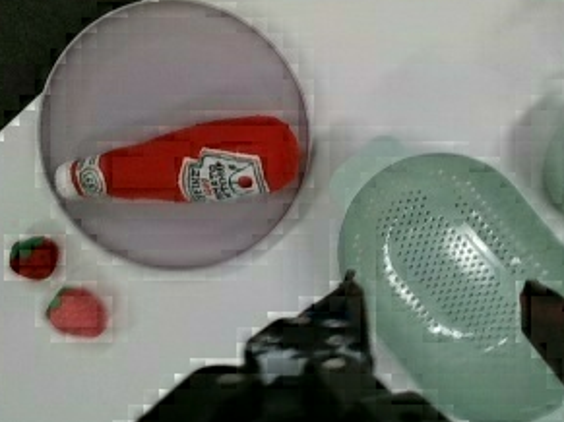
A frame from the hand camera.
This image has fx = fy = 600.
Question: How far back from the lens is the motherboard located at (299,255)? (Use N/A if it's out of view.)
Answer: N/A

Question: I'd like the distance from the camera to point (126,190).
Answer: 21.1 in, roughly.

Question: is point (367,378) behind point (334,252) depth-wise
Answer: No.

